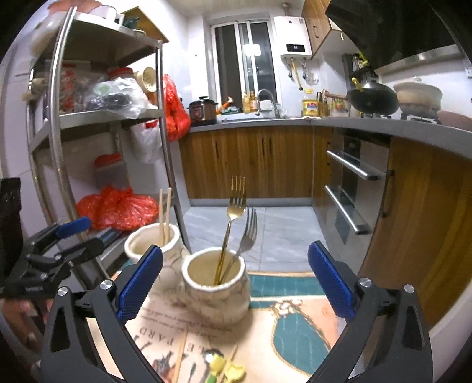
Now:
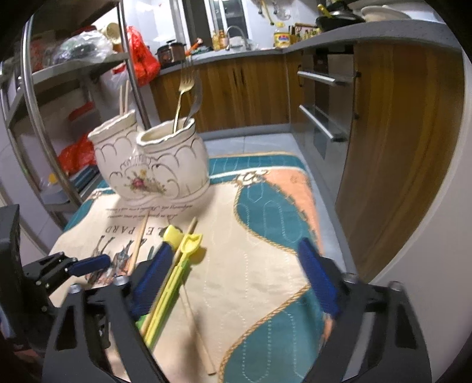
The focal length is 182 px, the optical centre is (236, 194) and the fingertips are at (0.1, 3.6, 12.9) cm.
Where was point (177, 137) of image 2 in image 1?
[229, 286]
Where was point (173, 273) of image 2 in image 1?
out of view
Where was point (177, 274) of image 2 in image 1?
out of view
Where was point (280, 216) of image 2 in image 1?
[311, 352]
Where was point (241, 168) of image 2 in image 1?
[278, 294]
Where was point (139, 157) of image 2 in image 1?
[184, 289]
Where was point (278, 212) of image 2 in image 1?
[310, 348]
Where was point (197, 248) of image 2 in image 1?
[241, 377]
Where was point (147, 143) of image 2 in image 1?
[200, 288]
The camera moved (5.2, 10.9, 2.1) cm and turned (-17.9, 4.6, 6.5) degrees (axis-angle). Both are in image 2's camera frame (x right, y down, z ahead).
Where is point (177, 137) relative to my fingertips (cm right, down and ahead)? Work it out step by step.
Match in image 1: (229, 286)
Lens distortion: too large to triangulate
Depth ≈ 19.0 cm
Right of the camera ≈ -6.7 cm
Down from the camera ≈ -6.5 cm
From the fingertips = (right, down, depth) - fingertips = (-6.7, -6.5, 19.0) - (0.1, 3.6, 12.9) = (-6.8, -10.1, 6.1) cm
If I closed now, would that point be between the fingertips? no
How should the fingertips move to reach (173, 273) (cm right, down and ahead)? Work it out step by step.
Match in image 1: out of view, so can't triangulate
Depth ≈ 15.2 cm
Right of the camera ≈ -5.9 cm
Down from the camera ≈ 7.4 cm
From the fingertips = (right, down, depth) - fingertips = (-5.9, 7.4, 15.2) - (0.1, 3.6, 12.9) = (-6.0, 3.8, 2.3) cm
If I closed now, would that point be between the fingertips? no
